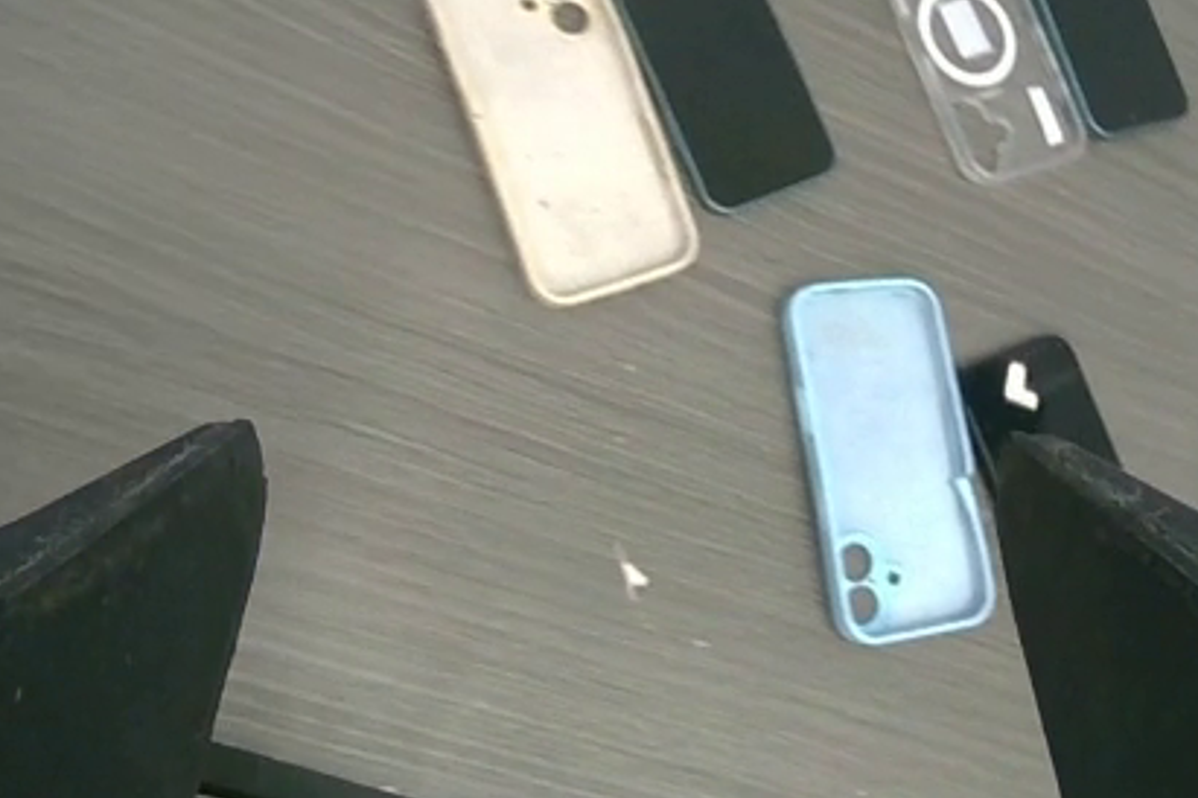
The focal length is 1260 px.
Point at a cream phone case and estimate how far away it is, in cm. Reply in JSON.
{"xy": [558, 97], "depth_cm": 52.3}
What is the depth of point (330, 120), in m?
0.489
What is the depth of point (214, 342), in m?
0.455
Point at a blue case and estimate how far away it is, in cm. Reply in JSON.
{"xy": [867, 324], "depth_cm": 55.3}
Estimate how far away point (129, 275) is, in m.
0.449
